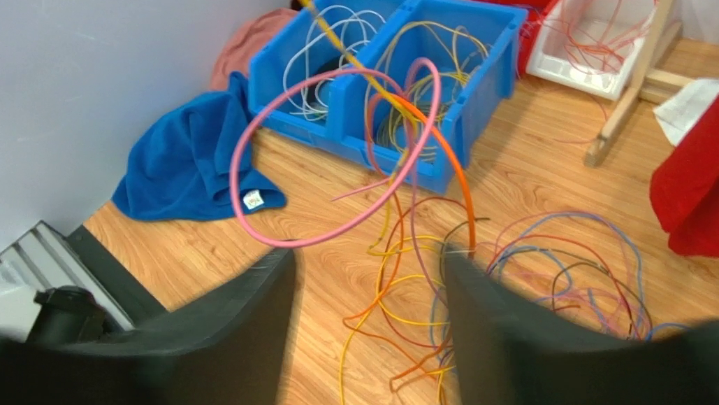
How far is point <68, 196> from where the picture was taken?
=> 695 mm
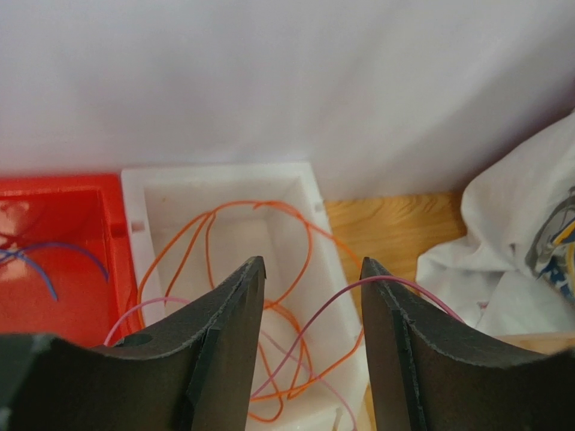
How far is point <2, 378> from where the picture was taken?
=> 32 mm
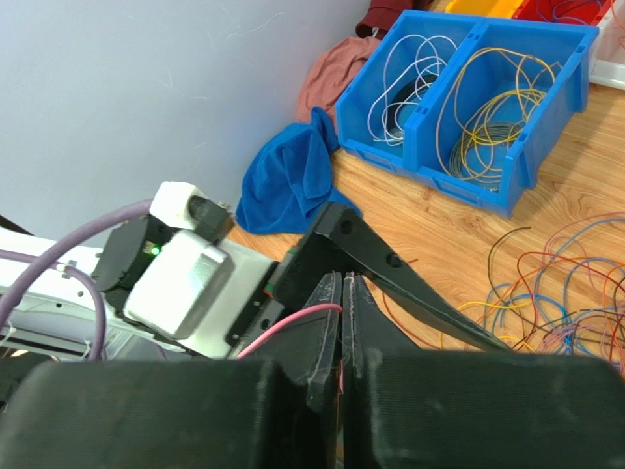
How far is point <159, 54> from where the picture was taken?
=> 688 mm
